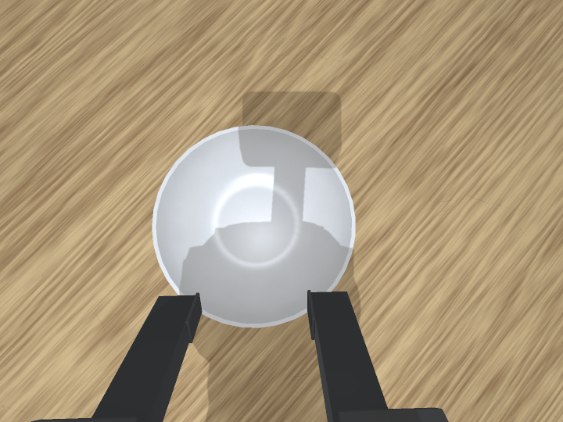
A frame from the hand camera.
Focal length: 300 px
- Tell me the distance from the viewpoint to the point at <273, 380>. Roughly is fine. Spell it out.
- Twenty-five centimetres.
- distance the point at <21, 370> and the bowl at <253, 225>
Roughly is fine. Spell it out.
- Twenty-two centimetres.
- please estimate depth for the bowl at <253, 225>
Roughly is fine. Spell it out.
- Twenty-six centimetres.
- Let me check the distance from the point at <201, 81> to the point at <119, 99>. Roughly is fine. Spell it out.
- Eight centimetres.
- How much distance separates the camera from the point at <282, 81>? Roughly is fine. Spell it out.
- Twenty-eight centimetres.
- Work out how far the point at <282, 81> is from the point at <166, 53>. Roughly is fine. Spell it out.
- Eleven centimetres.
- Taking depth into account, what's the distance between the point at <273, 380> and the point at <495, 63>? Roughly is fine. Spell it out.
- Thirty-seven centimetres.
